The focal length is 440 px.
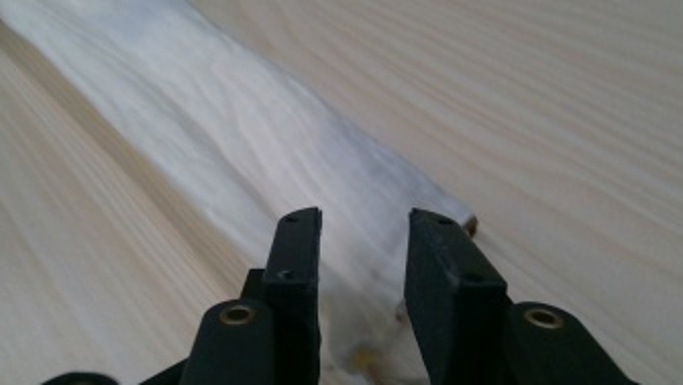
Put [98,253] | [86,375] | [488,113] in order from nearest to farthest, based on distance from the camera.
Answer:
[86,375] → [98,253] → [488,113]

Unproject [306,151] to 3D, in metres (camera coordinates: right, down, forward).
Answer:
(-0.013, -0.015, 0.169)

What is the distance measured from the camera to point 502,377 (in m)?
0.069

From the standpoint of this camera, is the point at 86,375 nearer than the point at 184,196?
Yes

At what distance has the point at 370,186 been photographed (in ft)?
0.524

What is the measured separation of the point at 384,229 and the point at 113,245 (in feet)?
0.321

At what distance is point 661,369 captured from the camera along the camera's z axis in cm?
12.9

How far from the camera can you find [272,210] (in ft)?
0.526

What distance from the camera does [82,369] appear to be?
131 millimetres

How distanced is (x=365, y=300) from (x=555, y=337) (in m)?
0.068

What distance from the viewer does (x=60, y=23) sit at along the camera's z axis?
0.221 metres

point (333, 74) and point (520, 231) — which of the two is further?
point (333, 74)

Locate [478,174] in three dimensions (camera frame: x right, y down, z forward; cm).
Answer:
(5.1, -0.7, 17.0)

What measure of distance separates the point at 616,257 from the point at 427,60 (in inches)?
4.45

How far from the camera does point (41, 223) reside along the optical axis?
6.38 inches

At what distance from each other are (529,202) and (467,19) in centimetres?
10.7

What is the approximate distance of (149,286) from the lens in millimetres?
147

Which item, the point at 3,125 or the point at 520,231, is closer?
the point at 520,231

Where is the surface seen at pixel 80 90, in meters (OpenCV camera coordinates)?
(-0.121, -0.047, 0.201)

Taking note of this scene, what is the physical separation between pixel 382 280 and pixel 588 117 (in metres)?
0.117

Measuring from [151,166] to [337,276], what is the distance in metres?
0.093

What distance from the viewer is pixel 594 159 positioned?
172mm

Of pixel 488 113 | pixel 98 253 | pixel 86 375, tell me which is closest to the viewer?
pixel 86 375
